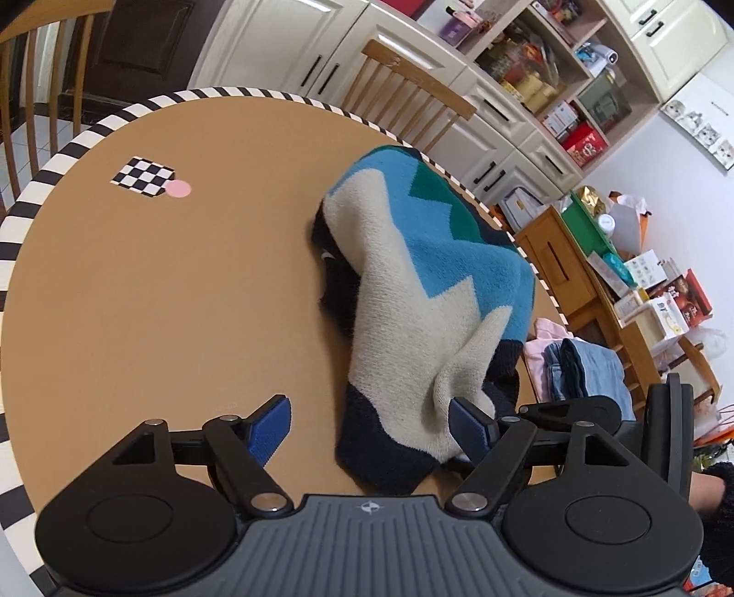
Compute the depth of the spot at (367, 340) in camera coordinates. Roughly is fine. 10in.
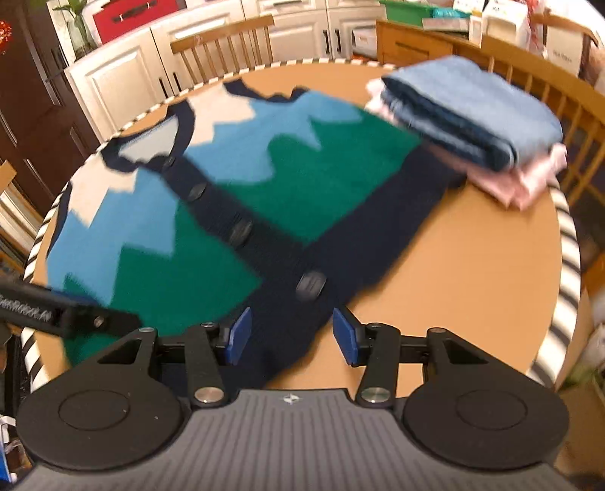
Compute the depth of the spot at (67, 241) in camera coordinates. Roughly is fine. 12in.
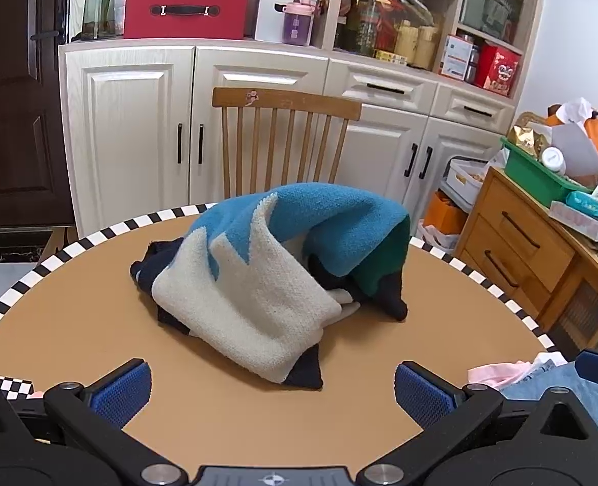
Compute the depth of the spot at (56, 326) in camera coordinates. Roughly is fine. 16in.
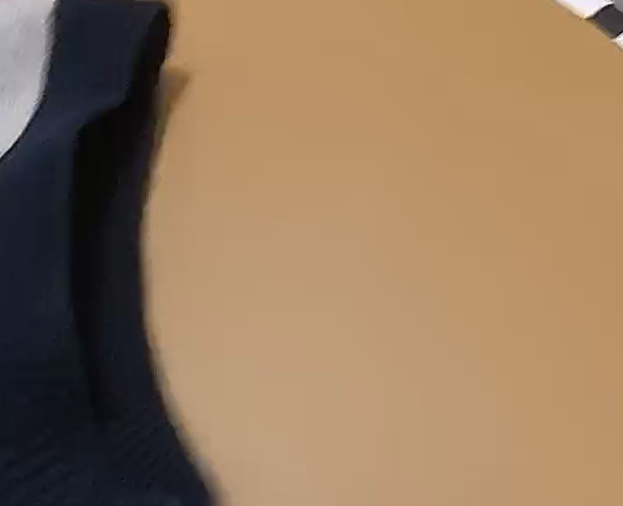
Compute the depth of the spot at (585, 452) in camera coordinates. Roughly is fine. 8in.
